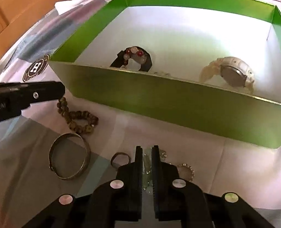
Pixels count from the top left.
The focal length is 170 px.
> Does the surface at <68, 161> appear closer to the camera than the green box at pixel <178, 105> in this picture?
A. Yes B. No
B
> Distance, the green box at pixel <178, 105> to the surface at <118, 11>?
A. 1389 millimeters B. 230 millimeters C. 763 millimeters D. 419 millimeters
B
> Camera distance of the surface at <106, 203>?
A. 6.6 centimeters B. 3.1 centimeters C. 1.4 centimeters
A
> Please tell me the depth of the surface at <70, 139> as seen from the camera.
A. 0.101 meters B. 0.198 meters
B
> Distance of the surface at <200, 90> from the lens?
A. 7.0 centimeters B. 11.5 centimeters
B
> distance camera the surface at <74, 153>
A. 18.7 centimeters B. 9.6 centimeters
A
